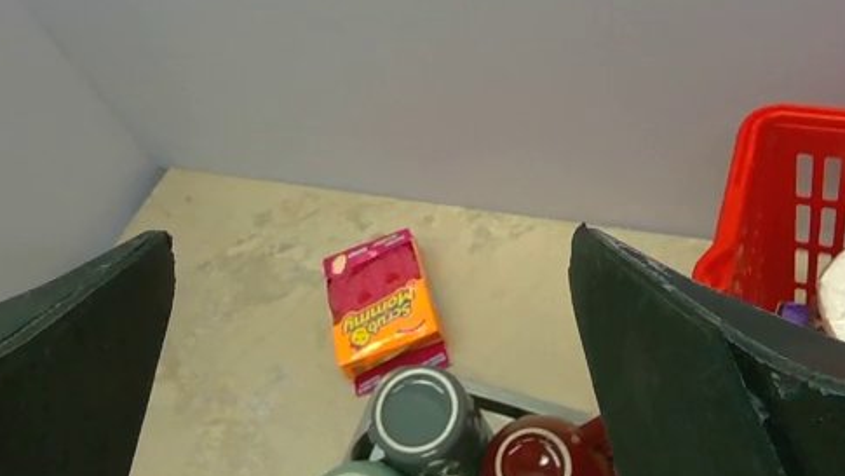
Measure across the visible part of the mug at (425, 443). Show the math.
Physical size ~ 8.0 cm
Opposite edges: (399, 470), (471, 398)
Size in the image = sqrt((471 - 399)**2 + (470 - 398)**2) = 102 px
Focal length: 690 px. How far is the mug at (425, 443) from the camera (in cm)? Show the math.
Distance from the camera = focal length * physical size / size in the image = 690 * 8.0 / 102 = 54.1 cm
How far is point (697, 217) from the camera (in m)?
0.650
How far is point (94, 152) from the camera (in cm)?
95.7
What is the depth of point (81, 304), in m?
0.102
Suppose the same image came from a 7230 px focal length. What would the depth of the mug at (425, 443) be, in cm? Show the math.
Distance from the camera = focal length * physical size / size in the image = 7230 * 8.0 / 102 = 567.1 cm
